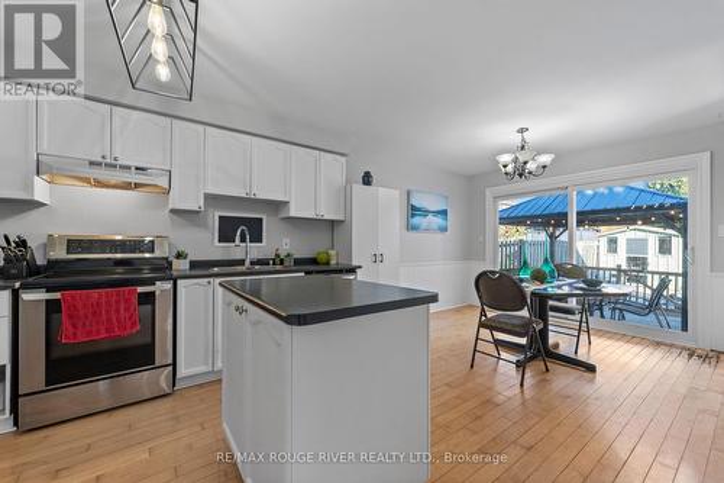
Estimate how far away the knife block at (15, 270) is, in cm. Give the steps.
Edge pixels: (0, 270), (27, 270)
Physical span ≈ 18.3 cm
Span in the image = 27 − 0 = 27 px
Focal length ≈ 320 px
Depth = focal length × physical span ÷ span in the image = 320 × 18.3 ÷ 27 = 216.9 cm
